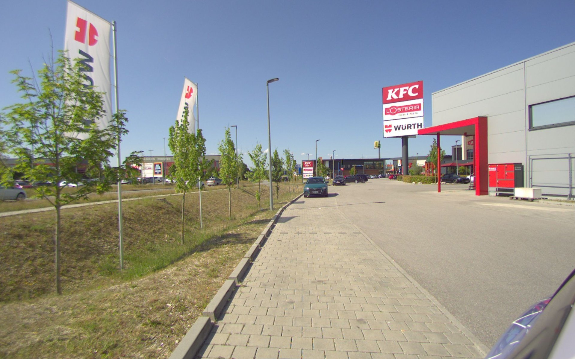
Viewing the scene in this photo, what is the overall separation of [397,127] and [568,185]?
168 feet

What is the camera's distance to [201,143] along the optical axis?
14135mm

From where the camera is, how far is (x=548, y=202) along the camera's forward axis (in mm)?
12134

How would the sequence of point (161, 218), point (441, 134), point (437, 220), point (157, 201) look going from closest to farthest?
1. point (437, 220)
2. point (161, 218)
3. point (157, 201)
4. point (441, 134)

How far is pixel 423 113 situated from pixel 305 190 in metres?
48.5

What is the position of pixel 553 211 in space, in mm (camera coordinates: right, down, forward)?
(8984, 1150, 9887)

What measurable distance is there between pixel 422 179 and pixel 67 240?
4368 centimetres

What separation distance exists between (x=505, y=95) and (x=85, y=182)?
62.9 ft

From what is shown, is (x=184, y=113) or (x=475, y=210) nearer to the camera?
(x=475, y=210)

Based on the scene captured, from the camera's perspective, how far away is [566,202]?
1159 cm

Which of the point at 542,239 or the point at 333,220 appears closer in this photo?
the point at 542,239

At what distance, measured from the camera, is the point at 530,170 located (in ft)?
48.5

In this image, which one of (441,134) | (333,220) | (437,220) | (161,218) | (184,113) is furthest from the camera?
(441,134)

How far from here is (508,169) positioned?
49.8ft

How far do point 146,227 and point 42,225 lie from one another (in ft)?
14.0

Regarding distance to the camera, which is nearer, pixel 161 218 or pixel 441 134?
pixel 161 218

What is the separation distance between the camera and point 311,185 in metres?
21.1

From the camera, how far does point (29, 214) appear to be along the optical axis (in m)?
10.7

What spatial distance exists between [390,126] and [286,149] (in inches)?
1259

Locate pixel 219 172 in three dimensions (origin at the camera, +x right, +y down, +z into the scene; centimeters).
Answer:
(-414, -21, 1920)

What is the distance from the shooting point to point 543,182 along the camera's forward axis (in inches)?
561

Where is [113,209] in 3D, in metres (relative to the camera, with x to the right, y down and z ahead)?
(-7.64, 1.43, 13.36)

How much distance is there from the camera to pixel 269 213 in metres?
13.1
